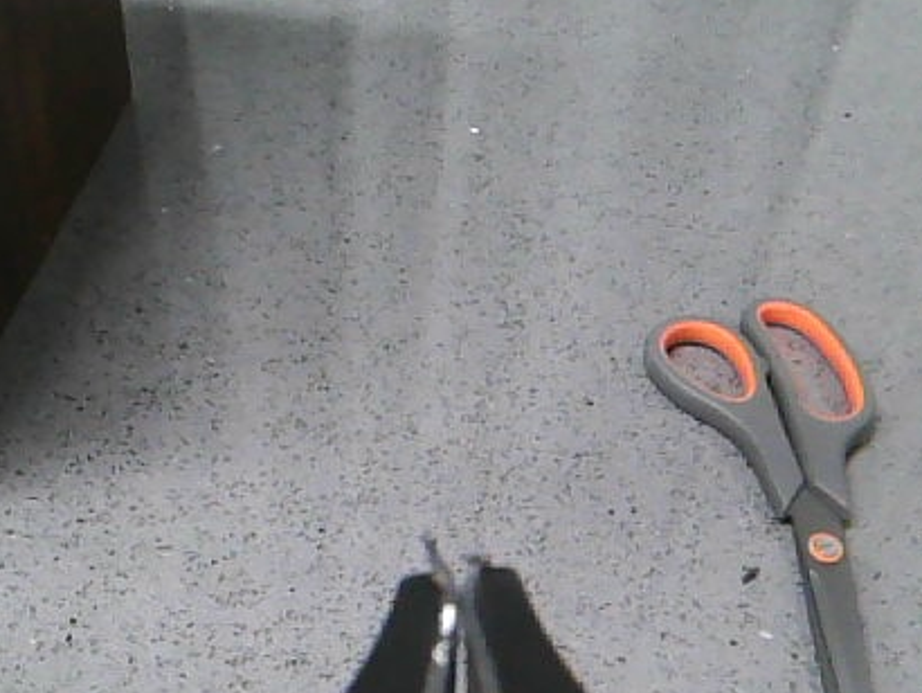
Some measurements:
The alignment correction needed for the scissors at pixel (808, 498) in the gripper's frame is 11.5 centimeters right and 9.8 centimeters down.
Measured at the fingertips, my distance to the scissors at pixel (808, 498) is 26.4 centimeters.
